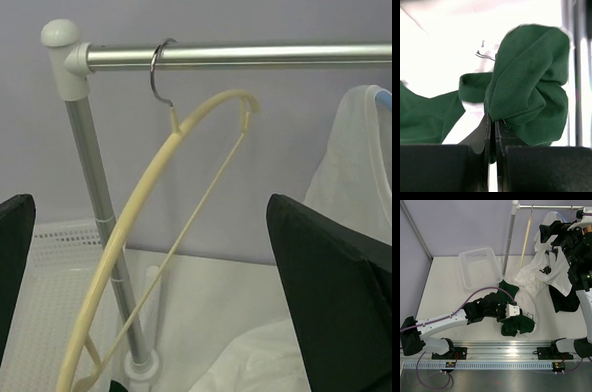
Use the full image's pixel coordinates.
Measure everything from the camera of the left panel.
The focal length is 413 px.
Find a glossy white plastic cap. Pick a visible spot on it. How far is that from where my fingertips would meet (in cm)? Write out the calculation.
Where the fingertips would meet: pixel (149, 204), depth ≈ 14.9 cm
Glossy white plastic cap: pixel (63, 36), depth ≈ 30.5 cm
Forward = object depth - fingertip depth = 30.5 - 14.9 = 15.6 cm
Right of the fingertips ≈ -6.6 cm
Down from the fingertips ≈ -10.4 cm
Distance = sqrt(forward^2 + right^2 + down^2) = sqrt(15.6^2 + (-6.6)^2 + (-10.4)^2) = 19.9 cm
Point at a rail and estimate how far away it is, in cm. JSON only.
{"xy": [276, 54], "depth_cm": 27.4}
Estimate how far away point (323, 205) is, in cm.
55.6
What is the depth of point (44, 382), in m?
0.66
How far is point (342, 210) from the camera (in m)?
0.50
